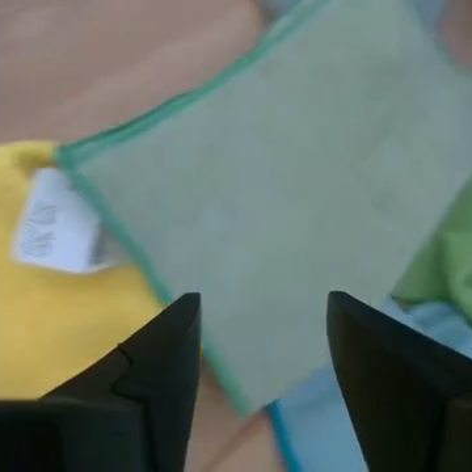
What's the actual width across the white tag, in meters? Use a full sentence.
Edge to edge, the white tag spans 0.037 metres.
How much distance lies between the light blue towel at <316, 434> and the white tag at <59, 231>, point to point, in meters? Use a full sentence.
The light blue towel at <316, 434> and the white tag at <59, 231> sit about 0.203 metres from each other.
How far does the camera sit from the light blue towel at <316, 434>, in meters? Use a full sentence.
The distance from the camera to the light blue towel at <316, 434> comes out to 0.275 metres.
